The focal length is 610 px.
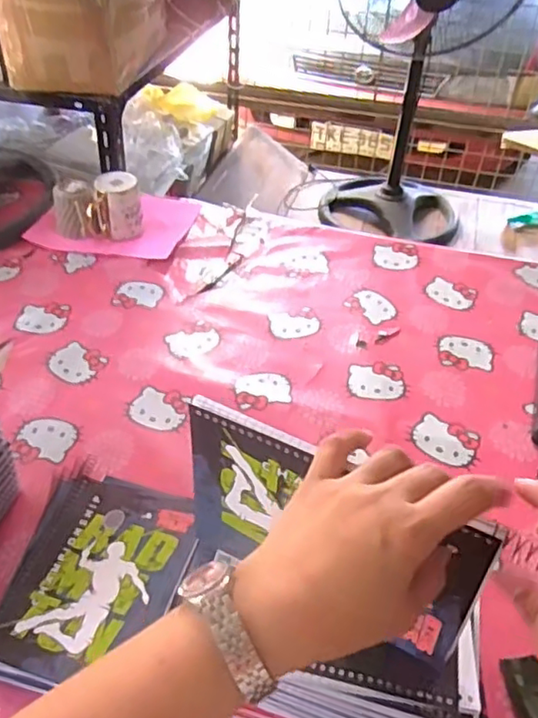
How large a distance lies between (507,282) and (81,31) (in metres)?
0.86

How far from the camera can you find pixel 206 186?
1.80 meters

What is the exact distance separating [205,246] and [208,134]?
27.25 inches

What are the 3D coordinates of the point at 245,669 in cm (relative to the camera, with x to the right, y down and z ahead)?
(-1.1, 13.9, 27.1)

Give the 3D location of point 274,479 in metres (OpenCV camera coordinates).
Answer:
(0.003, 0.078, 0.395)

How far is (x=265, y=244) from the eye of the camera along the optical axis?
43.30 inches

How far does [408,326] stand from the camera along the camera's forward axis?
37.32 inches

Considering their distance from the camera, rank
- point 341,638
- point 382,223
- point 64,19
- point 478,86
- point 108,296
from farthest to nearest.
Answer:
point 478,86, point 382,223, point 64,19, point 108,296, point 341,638

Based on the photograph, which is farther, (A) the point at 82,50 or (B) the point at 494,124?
(B) the point at 494,124

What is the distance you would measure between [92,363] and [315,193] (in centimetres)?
121.1

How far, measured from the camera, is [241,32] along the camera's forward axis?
1.86 meters

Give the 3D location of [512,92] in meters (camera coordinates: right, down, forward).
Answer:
(1.001, -1.097, 2.587)

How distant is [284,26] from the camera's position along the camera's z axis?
6.047 feet

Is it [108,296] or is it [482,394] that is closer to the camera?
[482,394]

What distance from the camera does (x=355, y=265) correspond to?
3.453ft

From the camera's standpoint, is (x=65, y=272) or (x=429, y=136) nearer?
(x=65, y=272)

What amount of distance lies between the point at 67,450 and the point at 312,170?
5.015ft

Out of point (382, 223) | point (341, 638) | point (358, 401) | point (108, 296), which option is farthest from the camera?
point (382, 223)

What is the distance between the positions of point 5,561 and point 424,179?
1.77 metres

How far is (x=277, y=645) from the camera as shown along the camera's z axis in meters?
0.28

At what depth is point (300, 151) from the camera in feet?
9.18

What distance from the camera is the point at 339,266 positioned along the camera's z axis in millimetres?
1051

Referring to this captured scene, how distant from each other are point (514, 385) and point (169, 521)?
520 mm
